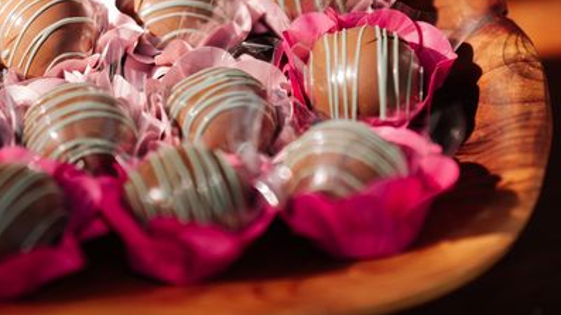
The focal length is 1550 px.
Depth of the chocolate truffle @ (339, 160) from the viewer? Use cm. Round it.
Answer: 39 centimetres
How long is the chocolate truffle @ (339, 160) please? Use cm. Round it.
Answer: 3 centimetres
